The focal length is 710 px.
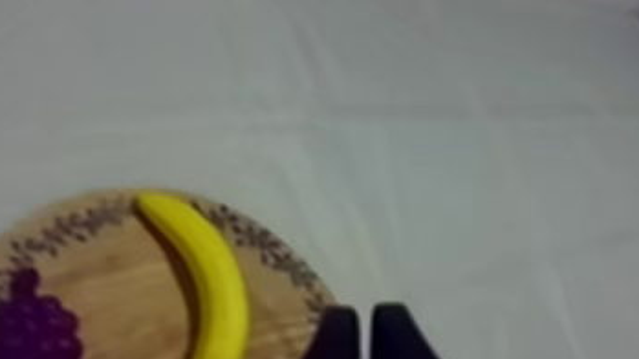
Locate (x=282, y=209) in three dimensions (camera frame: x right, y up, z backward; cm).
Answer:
(-3.2, -2.7, -62.7)

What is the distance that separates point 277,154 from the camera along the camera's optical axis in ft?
2.15

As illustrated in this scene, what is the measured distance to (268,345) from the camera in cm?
54.1

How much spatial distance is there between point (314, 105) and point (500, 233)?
0.24 meters

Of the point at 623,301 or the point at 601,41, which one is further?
the point at 601,41

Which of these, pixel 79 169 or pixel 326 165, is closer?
pixel 79 169

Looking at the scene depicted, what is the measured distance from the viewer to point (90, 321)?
0.48m

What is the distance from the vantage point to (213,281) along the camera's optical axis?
1.700ft

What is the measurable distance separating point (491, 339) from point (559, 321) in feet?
0.34

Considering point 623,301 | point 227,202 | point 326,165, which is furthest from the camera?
point 623,301

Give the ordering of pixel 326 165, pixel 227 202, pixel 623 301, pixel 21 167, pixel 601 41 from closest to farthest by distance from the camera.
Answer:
1. pixel 21 167
2. pixel 227 202
3. pixel 326 165
4. pixel 623 301
5. pixel 601 41

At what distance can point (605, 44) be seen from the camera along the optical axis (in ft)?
3.64

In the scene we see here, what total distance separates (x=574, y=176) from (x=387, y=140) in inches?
11.30

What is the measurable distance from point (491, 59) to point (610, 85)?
0.865 feet

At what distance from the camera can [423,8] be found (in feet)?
2.91

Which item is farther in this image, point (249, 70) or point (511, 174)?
point (511, 174)

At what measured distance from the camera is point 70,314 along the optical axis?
457 mm

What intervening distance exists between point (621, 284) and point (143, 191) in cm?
57.3

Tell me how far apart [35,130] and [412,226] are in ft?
1.19

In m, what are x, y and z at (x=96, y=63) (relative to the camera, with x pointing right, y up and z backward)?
(-0.199, 0.104, -0.604)

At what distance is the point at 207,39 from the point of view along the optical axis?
2.234ft

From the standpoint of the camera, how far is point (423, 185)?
724 mm

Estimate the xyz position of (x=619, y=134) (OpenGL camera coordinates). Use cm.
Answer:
(44.1, 6.8, -97.9)
